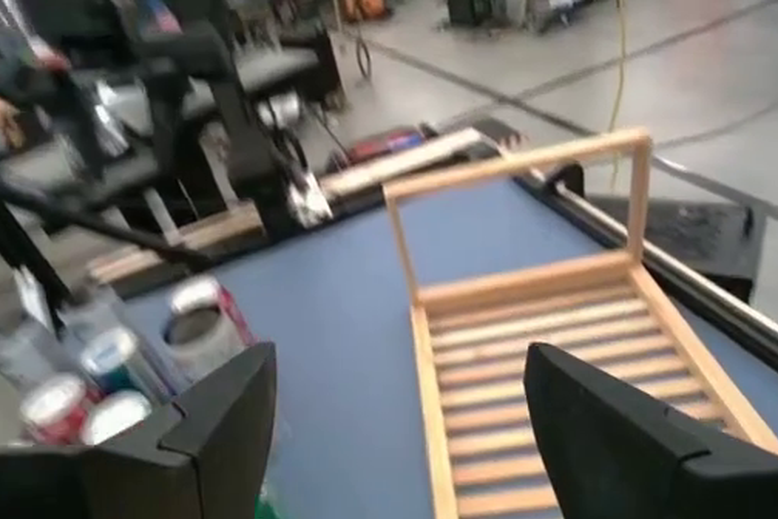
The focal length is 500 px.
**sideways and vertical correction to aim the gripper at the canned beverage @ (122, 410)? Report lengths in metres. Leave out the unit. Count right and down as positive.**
-0.201, +0.179

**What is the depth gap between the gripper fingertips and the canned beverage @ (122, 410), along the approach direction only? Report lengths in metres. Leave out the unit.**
0.238

